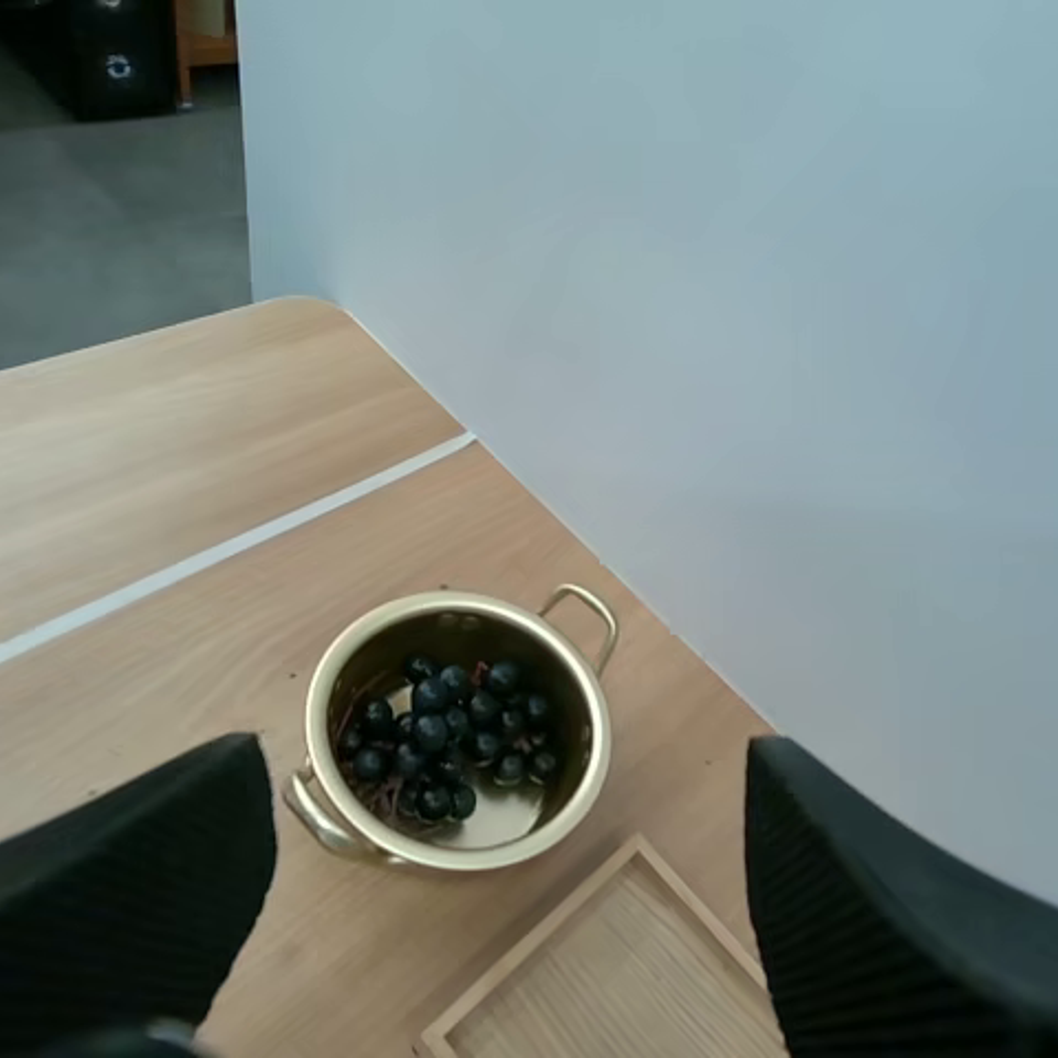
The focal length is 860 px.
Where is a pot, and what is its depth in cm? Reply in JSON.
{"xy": [344, 673], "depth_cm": 47.3}
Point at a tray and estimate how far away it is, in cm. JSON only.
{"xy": [600, 968], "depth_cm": 46.1}
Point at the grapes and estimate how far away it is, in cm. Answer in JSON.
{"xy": [446, 732], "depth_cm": 46.5}
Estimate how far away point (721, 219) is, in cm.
46.1
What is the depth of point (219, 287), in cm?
177.1
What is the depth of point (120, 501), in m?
0.569
